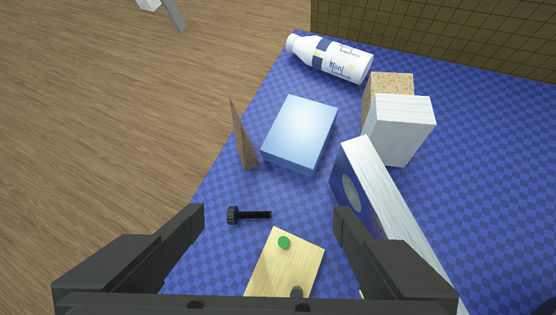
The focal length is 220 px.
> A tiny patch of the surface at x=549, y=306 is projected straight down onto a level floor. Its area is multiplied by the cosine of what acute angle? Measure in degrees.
84
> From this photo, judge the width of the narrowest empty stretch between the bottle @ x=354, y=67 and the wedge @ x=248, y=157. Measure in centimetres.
16.6
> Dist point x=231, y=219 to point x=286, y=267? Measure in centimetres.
8.7
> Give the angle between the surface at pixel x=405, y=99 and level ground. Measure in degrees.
10
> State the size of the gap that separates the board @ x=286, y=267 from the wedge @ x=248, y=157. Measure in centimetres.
9.0
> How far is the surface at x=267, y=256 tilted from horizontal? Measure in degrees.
0
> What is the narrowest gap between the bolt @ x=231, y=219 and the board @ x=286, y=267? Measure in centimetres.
1.0
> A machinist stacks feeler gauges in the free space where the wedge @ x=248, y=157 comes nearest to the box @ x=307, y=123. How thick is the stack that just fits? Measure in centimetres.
0.7
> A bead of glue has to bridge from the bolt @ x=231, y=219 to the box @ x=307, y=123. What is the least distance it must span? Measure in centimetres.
6.5
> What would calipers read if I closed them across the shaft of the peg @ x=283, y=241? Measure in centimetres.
1.3
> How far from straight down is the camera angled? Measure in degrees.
25
